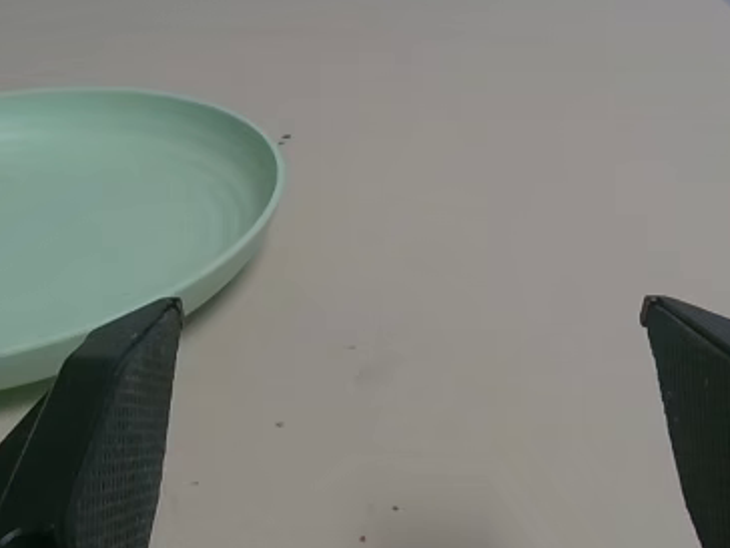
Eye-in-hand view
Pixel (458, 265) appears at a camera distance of 287 mm.
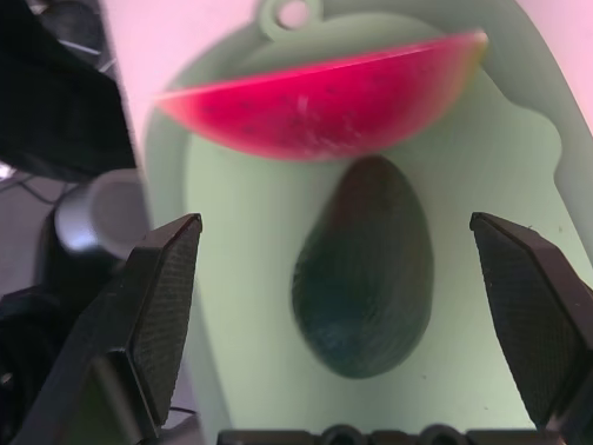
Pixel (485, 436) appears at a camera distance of 62 mm.
